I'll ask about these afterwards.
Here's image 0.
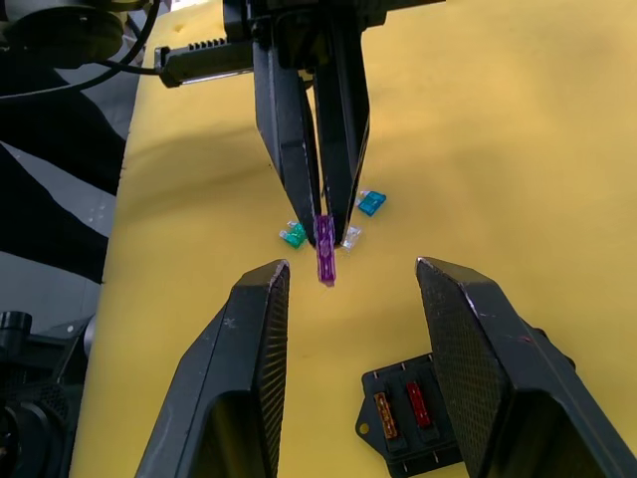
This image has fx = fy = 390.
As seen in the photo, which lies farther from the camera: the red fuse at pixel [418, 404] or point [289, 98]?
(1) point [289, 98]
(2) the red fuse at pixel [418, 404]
(2)
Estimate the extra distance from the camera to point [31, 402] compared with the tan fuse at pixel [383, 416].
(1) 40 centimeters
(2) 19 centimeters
(2)
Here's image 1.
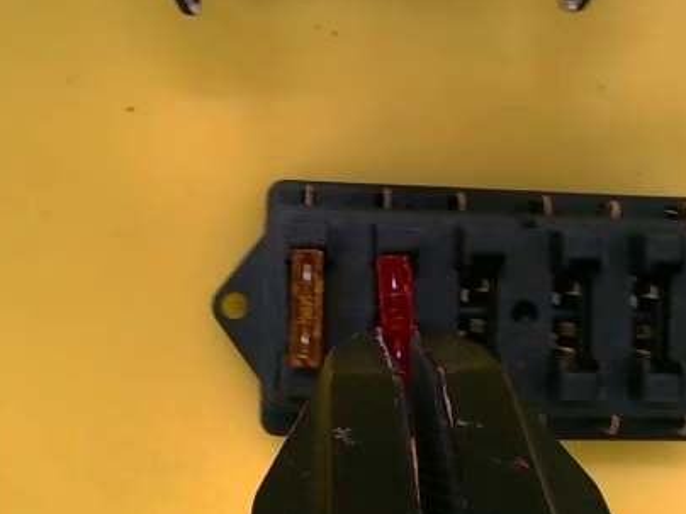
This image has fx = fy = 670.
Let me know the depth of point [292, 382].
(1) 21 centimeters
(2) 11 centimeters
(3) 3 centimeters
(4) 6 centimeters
(2)
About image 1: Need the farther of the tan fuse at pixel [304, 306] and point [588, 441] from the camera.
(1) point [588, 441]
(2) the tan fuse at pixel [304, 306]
(1)
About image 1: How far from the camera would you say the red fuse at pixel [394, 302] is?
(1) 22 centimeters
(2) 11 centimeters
(2)
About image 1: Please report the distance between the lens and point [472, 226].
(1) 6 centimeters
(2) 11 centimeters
(2)
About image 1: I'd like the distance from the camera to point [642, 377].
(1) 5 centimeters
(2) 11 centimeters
(2)
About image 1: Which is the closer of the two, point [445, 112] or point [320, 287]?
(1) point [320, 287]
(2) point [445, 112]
(1)
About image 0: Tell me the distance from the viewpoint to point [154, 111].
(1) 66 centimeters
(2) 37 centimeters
(2)
